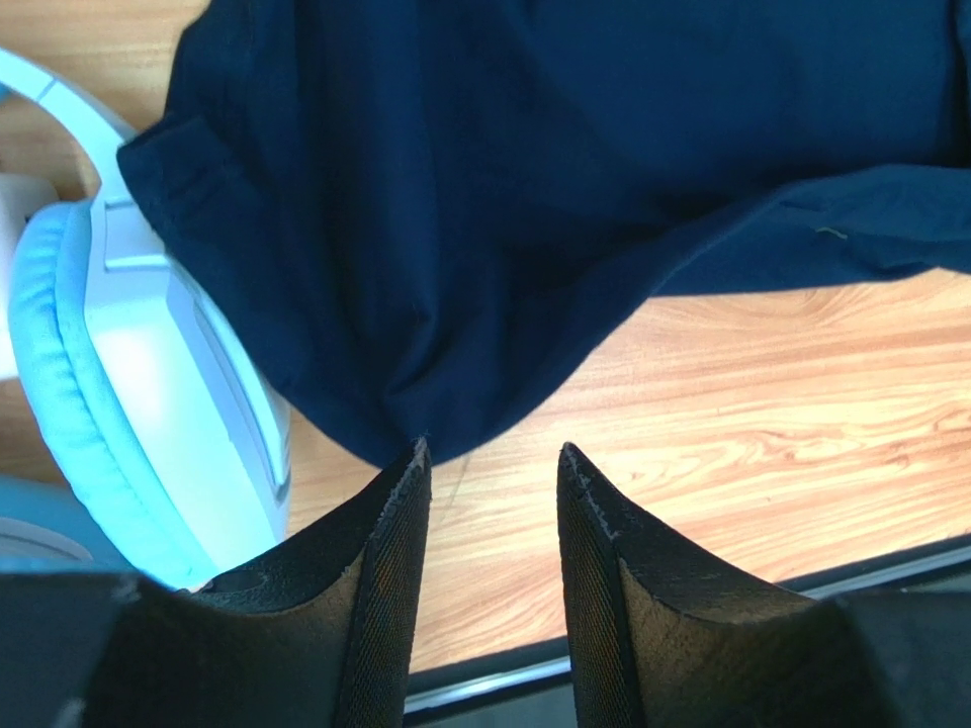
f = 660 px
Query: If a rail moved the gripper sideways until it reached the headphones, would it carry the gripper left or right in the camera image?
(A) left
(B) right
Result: A
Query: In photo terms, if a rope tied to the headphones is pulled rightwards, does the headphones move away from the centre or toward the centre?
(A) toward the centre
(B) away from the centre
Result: A
